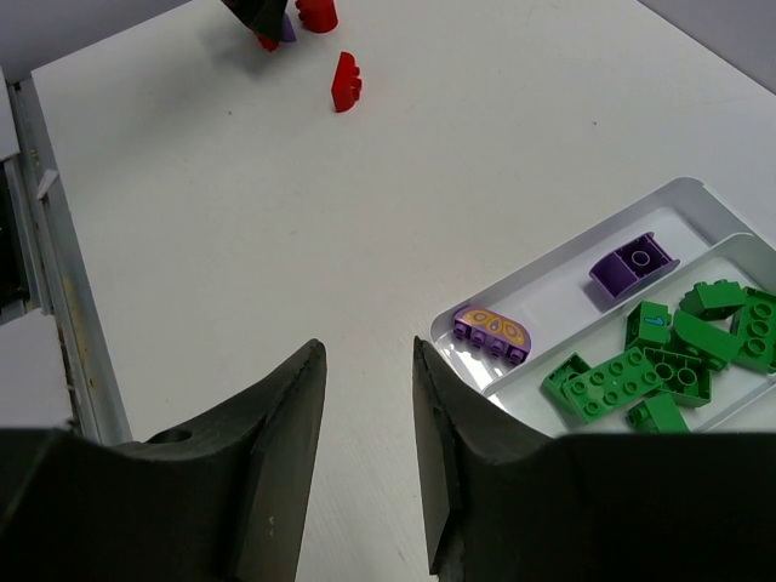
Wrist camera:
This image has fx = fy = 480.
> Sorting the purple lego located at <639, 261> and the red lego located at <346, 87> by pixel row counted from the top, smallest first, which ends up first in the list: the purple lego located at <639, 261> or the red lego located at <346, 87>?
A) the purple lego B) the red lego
B
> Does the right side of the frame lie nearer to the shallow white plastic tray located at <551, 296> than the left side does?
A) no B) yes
B
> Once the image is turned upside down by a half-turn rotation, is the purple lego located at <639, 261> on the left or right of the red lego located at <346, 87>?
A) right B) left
B
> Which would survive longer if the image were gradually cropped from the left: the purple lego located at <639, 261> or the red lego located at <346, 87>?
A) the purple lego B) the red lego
A
